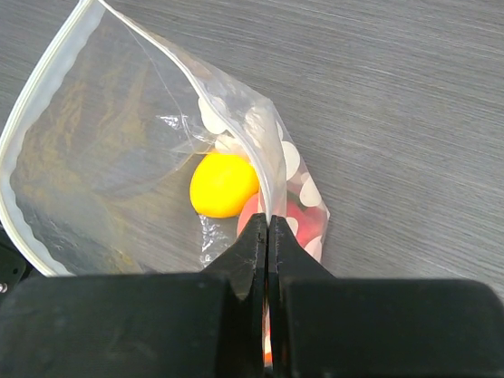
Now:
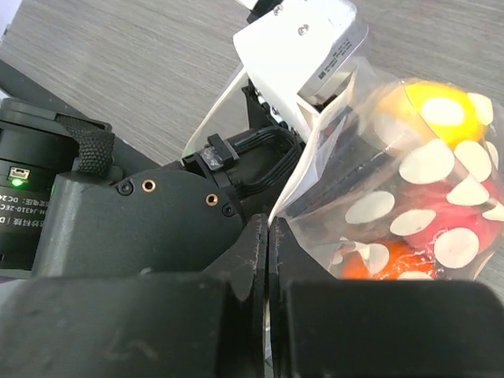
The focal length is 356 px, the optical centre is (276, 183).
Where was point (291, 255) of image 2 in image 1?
on the gripper
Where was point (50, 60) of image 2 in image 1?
out of view
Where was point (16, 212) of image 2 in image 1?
moved
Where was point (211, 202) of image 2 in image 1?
hidden
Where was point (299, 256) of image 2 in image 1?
on the gripper
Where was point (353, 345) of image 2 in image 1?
on the gripper
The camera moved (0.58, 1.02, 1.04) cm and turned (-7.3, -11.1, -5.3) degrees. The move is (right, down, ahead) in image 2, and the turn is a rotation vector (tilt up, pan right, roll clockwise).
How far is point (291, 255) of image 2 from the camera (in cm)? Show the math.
Match in image 1: it moves with the camera, so can't triangulate
Estimated depth ≈ 10.0 cm
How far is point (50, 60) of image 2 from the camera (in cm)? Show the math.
Match in image 1: out of view, so can't triangulate
Estimated depth ≈ 50.3 cm
